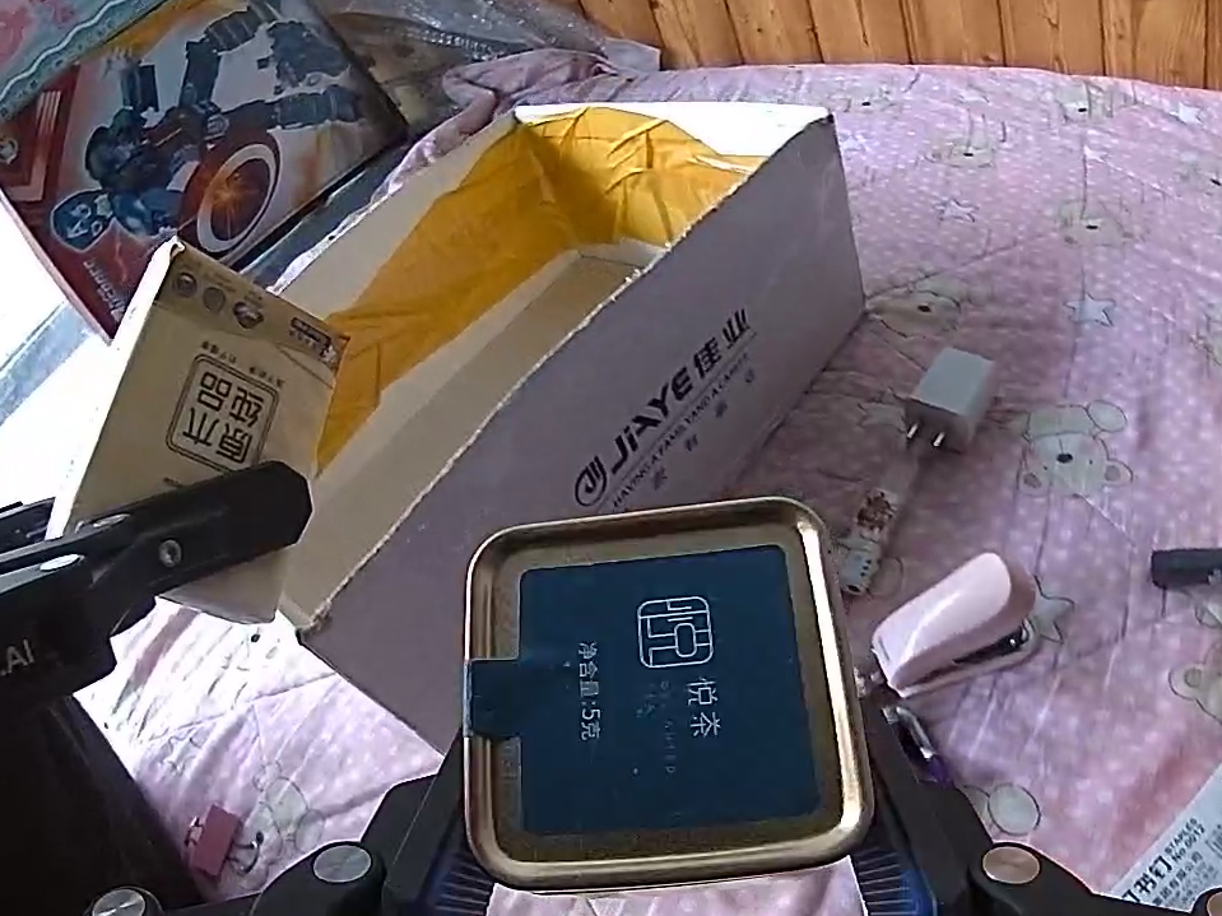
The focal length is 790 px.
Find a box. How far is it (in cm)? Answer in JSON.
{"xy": [677, 387], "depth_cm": 29.4}
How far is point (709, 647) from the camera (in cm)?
9.4
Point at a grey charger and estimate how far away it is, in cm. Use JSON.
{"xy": [951, 394], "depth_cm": 32.5}
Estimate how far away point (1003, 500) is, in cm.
30.8
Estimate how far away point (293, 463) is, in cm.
16.9
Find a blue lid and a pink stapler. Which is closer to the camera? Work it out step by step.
Blue lid: pixel (664, 693), depth ≈ 9.2 cm
Pink stapler: pixel (957, 623), depth ≈ 24.5 cm
Comparison: 9.2 < 24.5
Answer: blue lid
